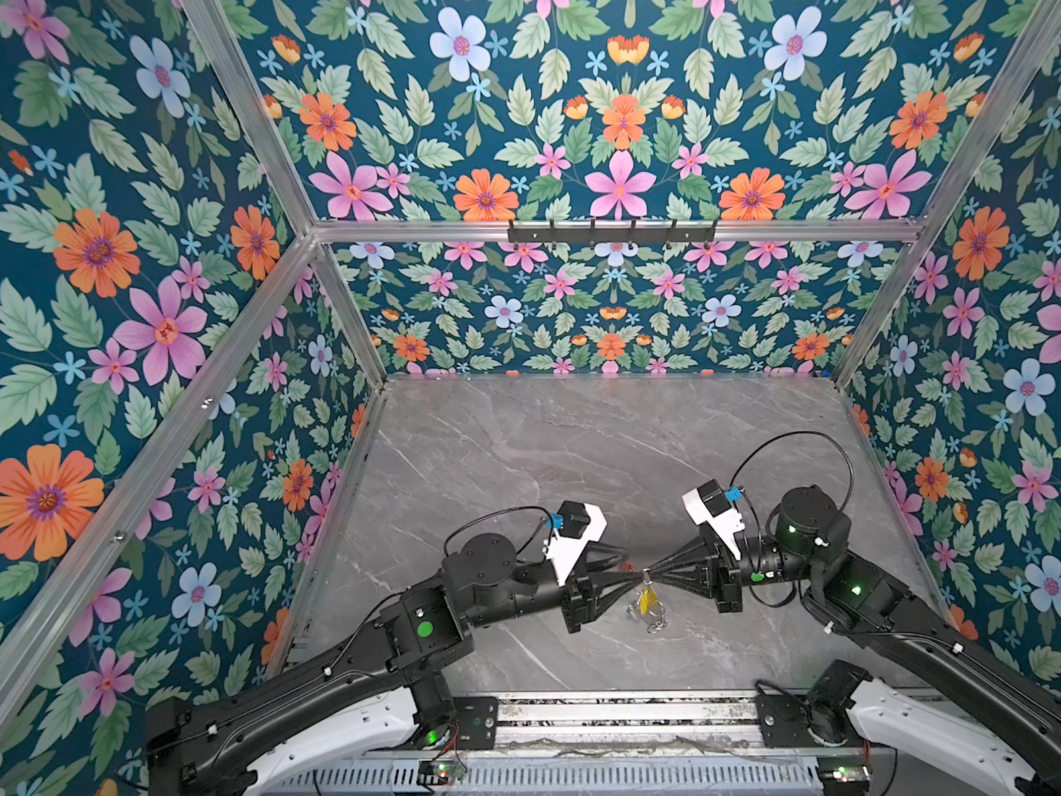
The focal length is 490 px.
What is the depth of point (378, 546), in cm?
95.2
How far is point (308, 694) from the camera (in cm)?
45.2
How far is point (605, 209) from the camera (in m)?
0.936
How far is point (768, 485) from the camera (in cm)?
104.3
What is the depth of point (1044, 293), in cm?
72.6
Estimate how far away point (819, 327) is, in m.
1.160
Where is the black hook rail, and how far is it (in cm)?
(552, 235), 93.7 cm
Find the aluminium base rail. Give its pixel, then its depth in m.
(633, 724), 0.768 m
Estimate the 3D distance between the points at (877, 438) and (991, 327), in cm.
37.3
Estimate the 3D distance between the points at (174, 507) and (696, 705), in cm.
82.5
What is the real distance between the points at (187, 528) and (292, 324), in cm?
41.2
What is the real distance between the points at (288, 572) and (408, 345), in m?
0.561
